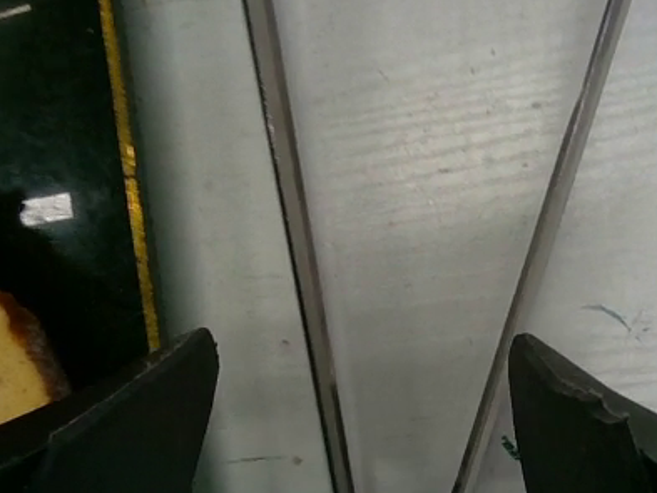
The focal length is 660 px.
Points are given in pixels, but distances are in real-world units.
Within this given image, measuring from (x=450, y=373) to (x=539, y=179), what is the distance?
58mm

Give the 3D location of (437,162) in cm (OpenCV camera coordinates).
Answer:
(2.9, -2.2, 17.5)

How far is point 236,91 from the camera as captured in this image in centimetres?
18.7

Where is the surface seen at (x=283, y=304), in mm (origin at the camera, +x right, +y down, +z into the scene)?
(-13, 17, 188)

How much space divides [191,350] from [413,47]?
0.321 ft

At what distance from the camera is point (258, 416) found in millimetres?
191

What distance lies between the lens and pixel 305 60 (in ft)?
0.60

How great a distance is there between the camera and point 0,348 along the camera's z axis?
177mm

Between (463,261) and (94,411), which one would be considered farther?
(463,261)

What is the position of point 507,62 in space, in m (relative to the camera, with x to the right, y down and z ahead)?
(0.047, -0.048, 0.169)

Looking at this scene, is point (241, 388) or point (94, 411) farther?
point (241, 388)

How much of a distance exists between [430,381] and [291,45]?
10.0 cm

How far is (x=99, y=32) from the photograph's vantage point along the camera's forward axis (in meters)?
0.19

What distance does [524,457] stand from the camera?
0.435ft

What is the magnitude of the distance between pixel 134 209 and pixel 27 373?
0.05m

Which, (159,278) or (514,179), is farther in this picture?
(159,278)

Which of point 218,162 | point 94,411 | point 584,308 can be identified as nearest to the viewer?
point 94,411

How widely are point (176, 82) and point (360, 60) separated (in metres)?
0.05

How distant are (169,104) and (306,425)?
0.10 m

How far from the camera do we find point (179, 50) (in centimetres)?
19.0

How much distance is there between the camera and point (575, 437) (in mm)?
96

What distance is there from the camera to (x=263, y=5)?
18.4 cm

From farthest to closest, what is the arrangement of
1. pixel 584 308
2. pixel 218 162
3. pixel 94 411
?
pixel 218 162
pixel 584 308
pixel 94 411
